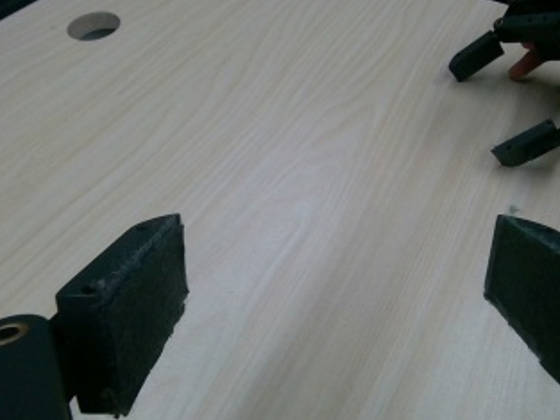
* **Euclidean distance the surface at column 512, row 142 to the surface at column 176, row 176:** 0.233m
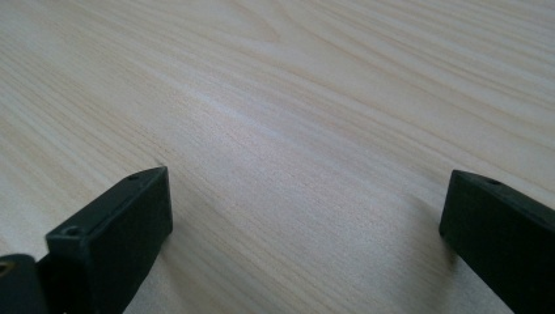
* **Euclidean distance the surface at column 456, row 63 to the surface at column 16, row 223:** 0.191m
